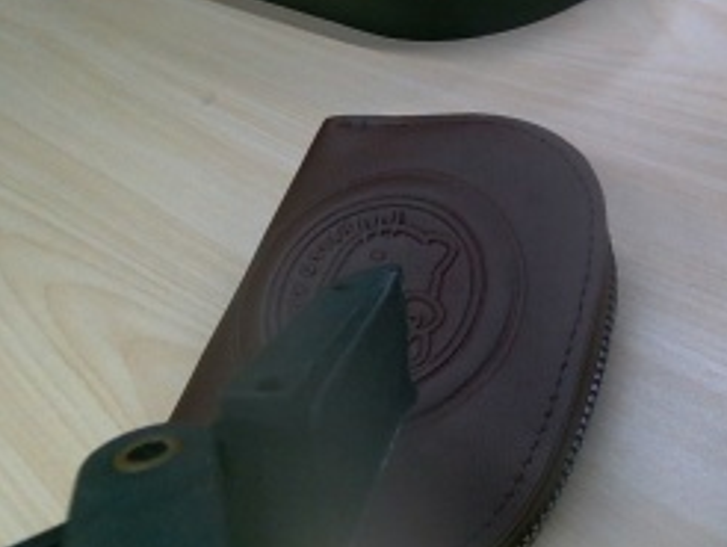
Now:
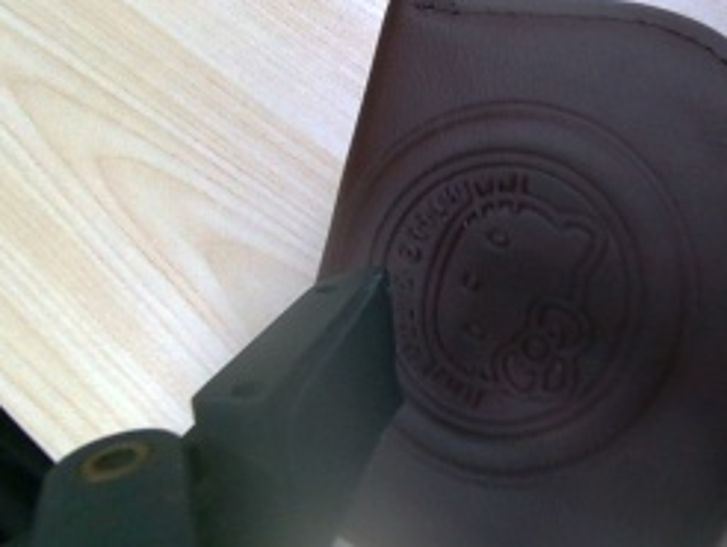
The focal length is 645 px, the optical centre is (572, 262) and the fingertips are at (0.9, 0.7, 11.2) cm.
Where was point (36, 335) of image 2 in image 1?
out of view
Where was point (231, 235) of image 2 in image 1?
[152, 333]
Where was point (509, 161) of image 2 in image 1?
[392, 203]
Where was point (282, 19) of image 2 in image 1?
[237, 181]
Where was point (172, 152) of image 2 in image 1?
[118, 276]
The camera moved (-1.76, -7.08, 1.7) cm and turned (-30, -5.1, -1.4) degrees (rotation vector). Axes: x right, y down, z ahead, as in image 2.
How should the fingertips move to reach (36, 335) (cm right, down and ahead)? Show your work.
In image 1: out of view, so can't triangulate
Depth ~ 17.0 cm
Right of the camera ~ -14.3 cm
Down from the camera ~ 2.0 cm
From the fingertips = (right, down, depth) - fingertips = (-14.3, 2.0, 17.0) - (0.9, 0.7, 11.2) = (-15.2, 1.3, 5.8) cm
Is that point where the fingertips would close? no
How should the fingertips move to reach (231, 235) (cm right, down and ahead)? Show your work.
In image 1: (152, 333)
Lens distortion: small
With the camera's turn undone = (152, 333) rotated by (30, 5.1, 1.4) degrees = (201, -26)
Disparity in y = -26 - 235 = -261 px
Pixels from centre = -26 - 262 = -288 px
Depth = (focal length * move down - pixels from centre * move ahead) / disparity = (645 * (-7.08) - (-288) * 1.7) / (-261) = (-4566.6 - (-489.6)) / (-261) = -4077 / (-261) = 15.6 cm
Right of the camera = (x - centre x) * depth / focal length = (231 - 572) * 15.6 / 645 = -8.2 cm
Down from the camera = (y - centre y) * depth / focal length = (235 - 262) * 15.6 / 645 = -0.7 cm
From the fingertips = (right, down, depth) - fingertips = (-8.2, -0.7, 15.6) - (0.9, 0.7, 11.2) = (-9.1, -1.4, 4.4) cm
Is that point where the fingertips would close? no
